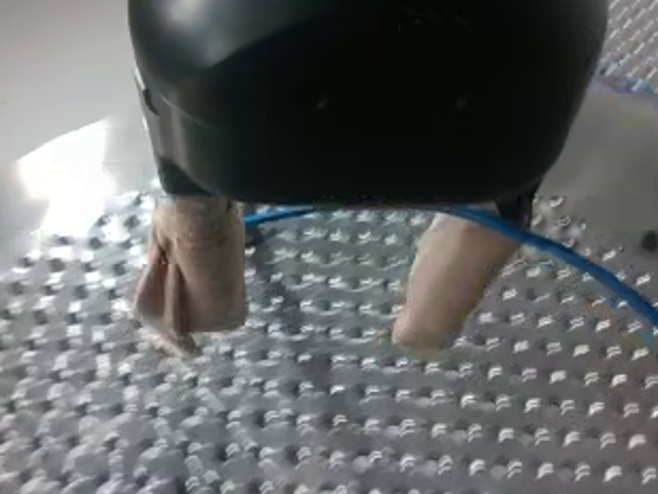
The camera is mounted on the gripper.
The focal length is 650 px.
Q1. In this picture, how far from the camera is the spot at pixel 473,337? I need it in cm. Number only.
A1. 30.0

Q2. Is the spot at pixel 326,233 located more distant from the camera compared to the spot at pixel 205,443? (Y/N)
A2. Y

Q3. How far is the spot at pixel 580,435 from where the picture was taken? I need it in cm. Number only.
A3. 27.6

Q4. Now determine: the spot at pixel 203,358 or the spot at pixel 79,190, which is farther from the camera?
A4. spot at pixel 79,190

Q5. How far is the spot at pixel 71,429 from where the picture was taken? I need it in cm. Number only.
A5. 25.0

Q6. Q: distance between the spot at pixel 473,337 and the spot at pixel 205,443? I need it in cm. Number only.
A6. 13.0

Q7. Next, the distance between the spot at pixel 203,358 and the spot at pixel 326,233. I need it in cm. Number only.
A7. 9.3

